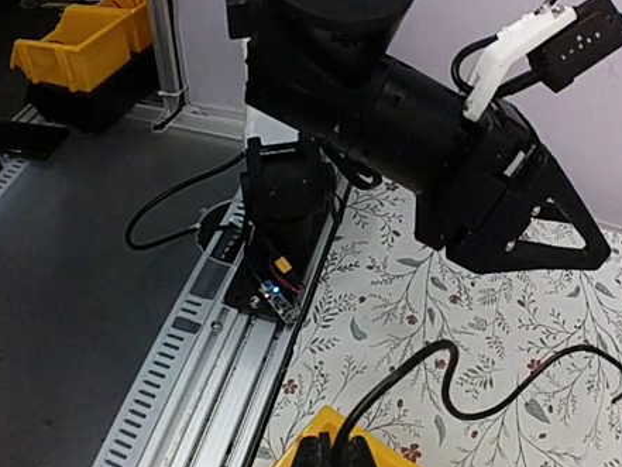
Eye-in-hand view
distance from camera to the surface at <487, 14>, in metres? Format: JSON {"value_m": 0.491}
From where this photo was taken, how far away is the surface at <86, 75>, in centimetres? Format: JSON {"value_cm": 59.2}
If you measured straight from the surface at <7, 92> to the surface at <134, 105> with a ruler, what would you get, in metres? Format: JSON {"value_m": 2.120}
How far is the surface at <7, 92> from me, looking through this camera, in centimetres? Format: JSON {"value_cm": 221.4}
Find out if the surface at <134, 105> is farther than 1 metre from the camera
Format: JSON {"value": false}
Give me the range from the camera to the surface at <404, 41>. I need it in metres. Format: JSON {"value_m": 0.550}
